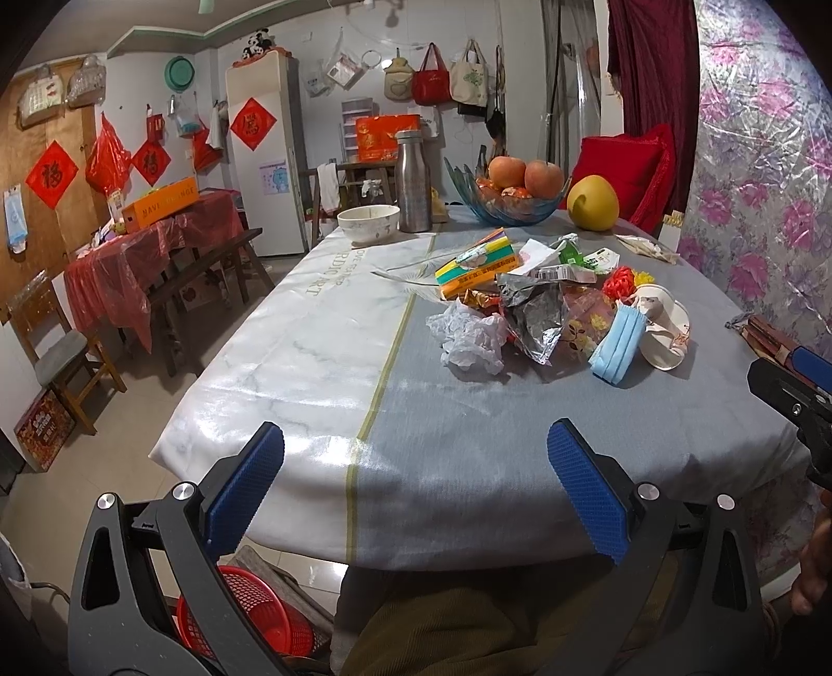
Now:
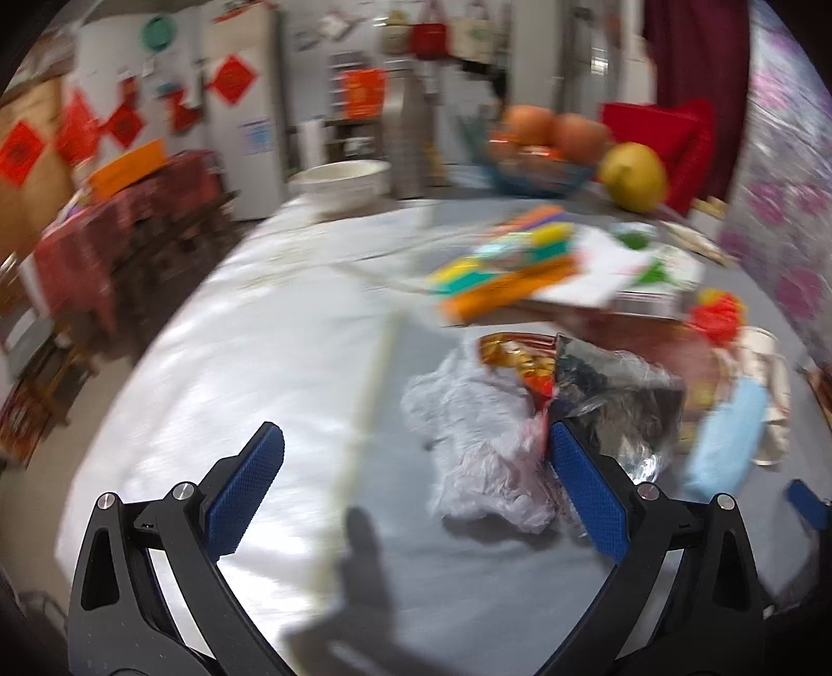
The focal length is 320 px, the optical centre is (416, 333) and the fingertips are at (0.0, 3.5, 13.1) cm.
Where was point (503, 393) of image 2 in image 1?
[477, 316]
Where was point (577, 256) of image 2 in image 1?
[518, 256]
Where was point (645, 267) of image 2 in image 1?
[557, 256]
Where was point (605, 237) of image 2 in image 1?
[541, 244]
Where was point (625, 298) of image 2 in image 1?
[541, 272]
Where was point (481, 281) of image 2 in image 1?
[458, 274]
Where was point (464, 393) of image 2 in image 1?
[458, 320]
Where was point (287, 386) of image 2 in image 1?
[350, 329]
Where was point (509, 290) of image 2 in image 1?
[476, 278]
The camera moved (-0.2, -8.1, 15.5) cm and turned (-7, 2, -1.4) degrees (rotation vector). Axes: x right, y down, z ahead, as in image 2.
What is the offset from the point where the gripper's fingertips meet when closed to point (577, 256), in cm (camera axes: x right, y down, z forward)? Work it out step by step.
In image 1: (518, 256)
Lens distortion: too large to triangulate
Depth by eye ≈ 20.7 cm
Right of the camera ≈ 11.7 cm
Down from the camera ≈ -5.6 cm
Offset = (right, down, depth) − fingertips = (11.7, -5.6, 20.7) − (0.0, 3.5, 13.1) = (11.7, -9.1, 7.6) cm
If I closed now, would that point be between the fingertips? no
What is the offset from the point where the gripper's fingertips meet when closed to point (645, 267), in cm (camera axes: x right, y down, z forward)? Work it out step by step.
In image 1: (557, 256)
Lens distortion: too large to triangulate
Depth by eye ≈ 17.4 cm
Right of the camera ≈ 15.5 cm
Down from the camera ≈ -4.5 cm
Offset = (right, down, depth) − fingertips = (15.5, -4.5, 17.4) − (0.0, 3.5, 13.1) = (15.5, -8.0, 4.3) cm
If I closed now, would that point be between the fingertips? no
